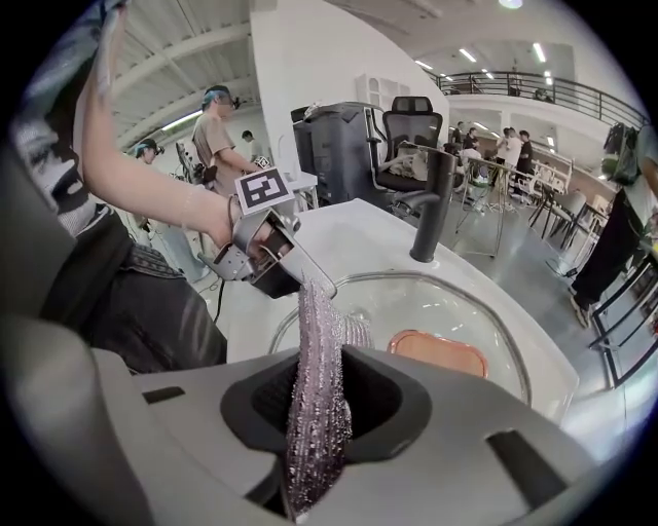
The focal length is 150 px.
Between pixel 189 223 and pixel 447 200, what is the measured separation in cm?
35.1

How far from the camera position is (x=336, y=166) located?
3.932 ft

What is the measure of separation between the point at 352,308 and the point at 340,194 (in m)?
1.34

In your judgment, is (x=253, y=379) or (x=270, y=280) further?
(x=270, y=280)

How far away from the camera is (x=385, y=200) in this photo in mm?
1473

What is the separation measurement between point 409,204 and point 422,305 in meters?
0.14

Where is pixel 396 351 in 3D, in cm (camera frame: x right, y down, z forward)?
(4.3, 5.8, 9.1)

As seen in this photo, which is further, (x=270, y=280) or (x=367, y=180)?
(x=367, y=180)

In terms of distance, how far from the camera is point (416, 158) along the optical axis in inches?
37.30

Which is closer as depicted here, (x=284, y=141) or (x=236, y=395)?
(x=236, y=395)

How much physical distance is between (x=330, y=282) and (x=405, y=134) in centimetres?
157.4

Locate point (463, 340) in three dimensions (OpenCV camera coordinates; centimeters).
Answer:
(16.3, 9.3, 14.6)

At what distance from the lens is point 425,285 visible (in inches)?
8.60

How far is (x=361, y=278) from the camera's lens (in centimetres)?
23.4

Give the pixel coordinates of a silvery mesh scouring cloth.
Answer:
(313, 339)

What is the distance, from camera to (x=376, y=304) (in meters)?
0.21

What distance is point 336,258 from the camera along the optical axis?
0.990ft

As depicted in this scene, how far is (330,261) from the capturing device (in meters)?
0.30
